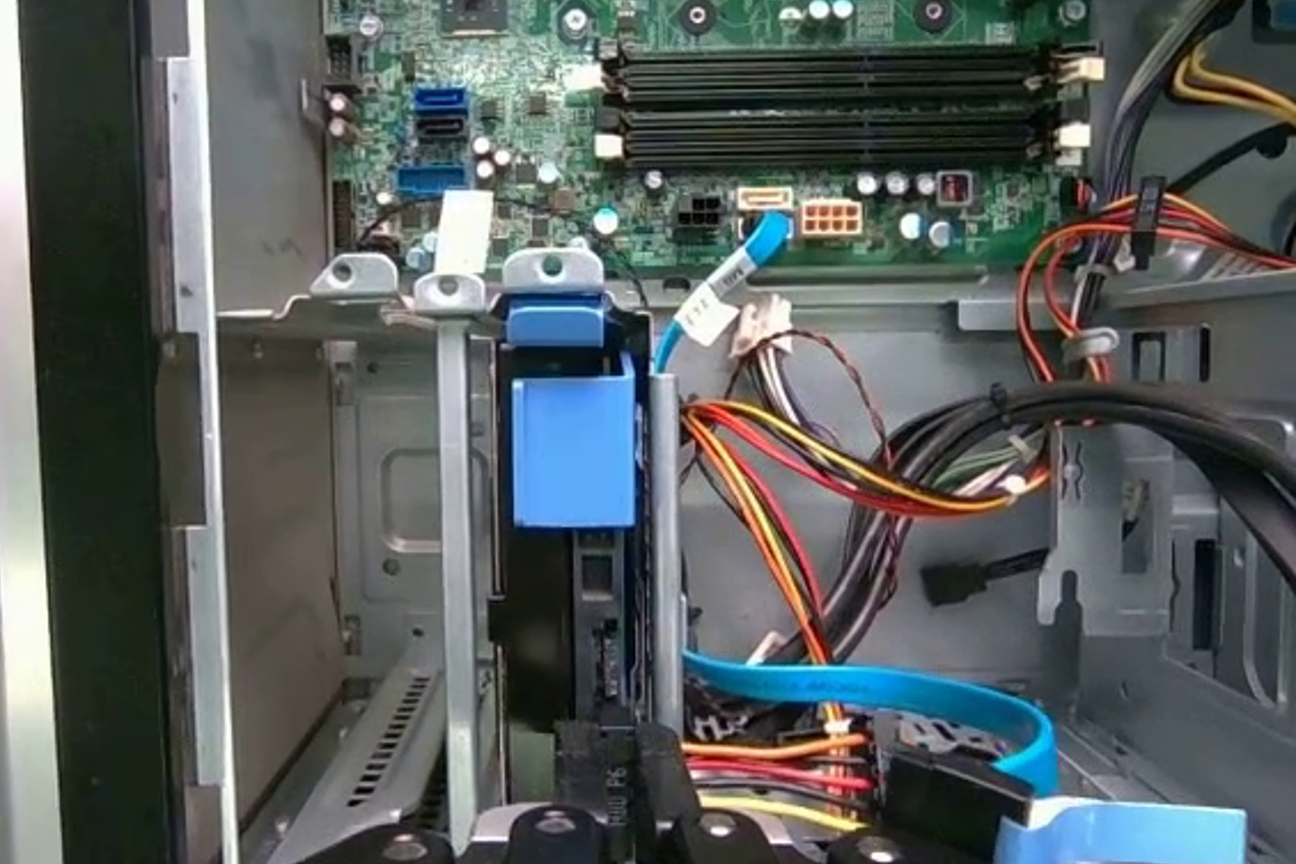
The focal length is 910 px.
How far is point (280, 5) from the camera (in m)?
0.260
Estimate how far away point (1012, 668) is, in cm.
31.5
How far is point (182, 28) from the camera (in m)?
0.145
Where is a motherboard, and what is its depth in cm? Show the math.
Location: (645, 46)
Edge pixels: (326, 65), (1063, 65)
Size in the image = 1063 − 326 = 737 px
True size ≈ 22.9 cm
Distance = focal length × true size ÷ size in the image = 910 × 22.9 ÷ 737 = 28.3 cm
